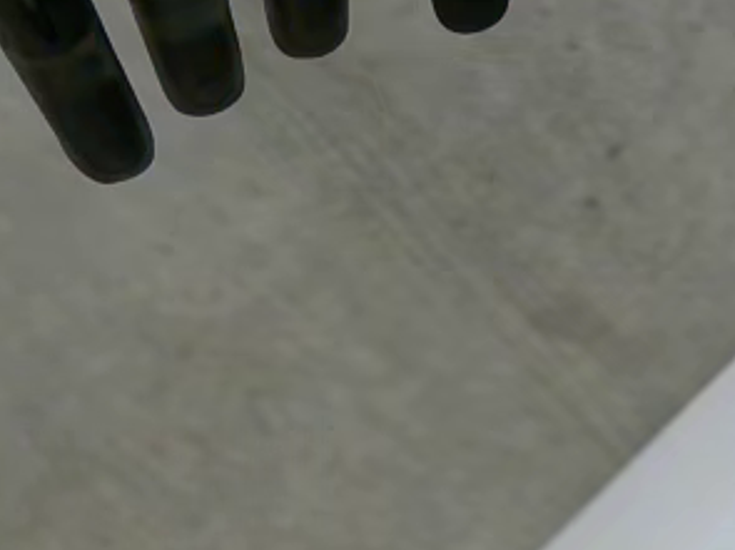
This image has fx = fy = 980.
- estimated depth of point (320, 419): 653 mm.
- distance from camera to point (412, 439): 656 mm.
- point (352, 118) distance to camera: 674 mm.
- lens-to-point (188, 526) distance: 640 mm.
